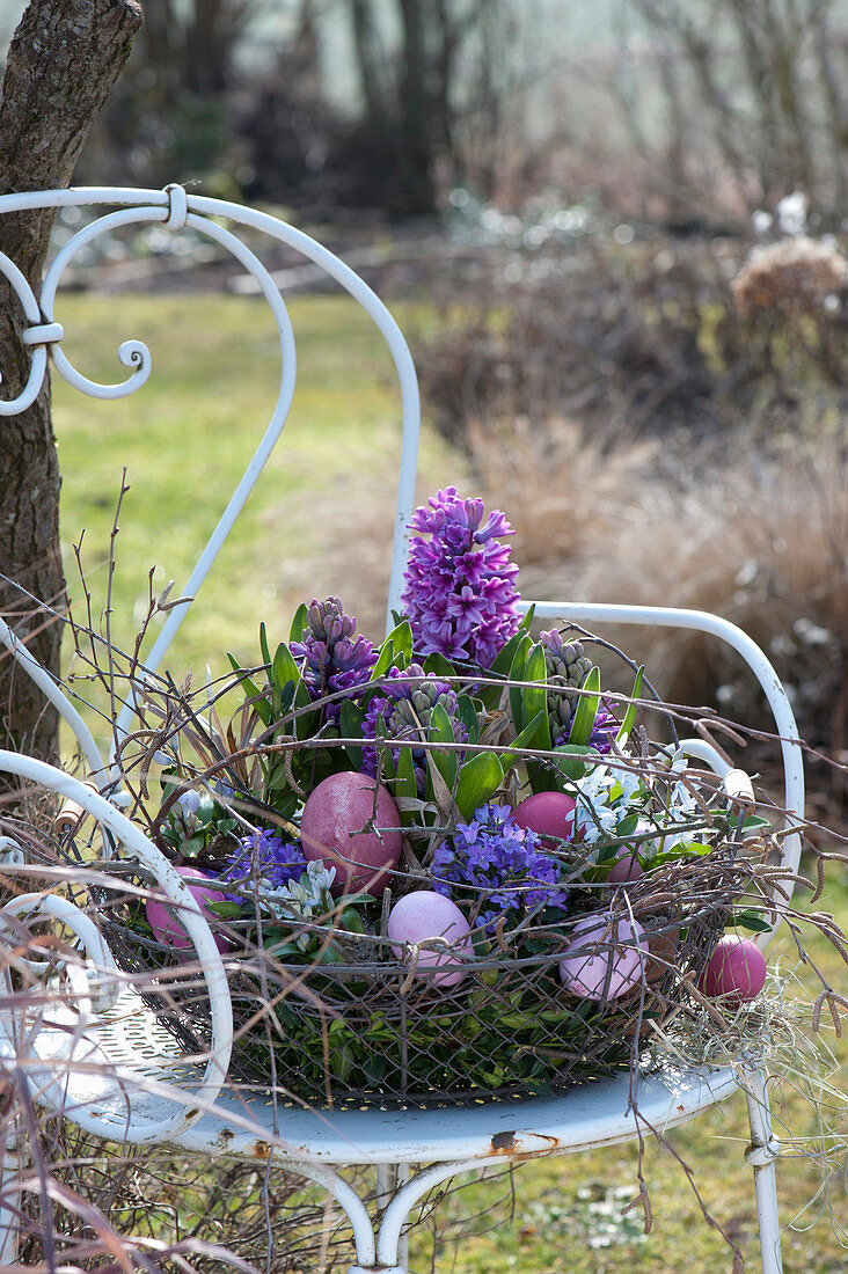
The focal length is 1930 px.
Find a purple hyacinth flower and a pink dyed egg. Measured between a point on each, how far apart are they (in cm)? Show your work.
Purple hyacinth flower: pixel (459, 580), depth: about 124.6 cm
Pink dyed egg: pixel (352, 832), depth: about 113.4 cm
Offset across the image: about 16.5 cm
Depth offset = 124.6 - 113.4 = 11.2 cm
Straight-line distance = sqrt(offset across the image^2 + depth offset^2) = sqrt(16.5^2 + 11.2^2) = 19.9 cm
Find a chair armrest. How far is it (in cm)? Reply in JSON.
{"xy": [752, 663], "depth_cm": 137.1}
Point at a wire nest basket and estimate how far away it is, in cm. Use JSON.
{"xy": [428, 844], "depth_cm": 117.0}
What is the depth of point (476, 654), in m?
1.26
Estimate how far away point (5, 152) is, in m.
1.40
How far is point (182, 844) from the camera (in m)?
1.18
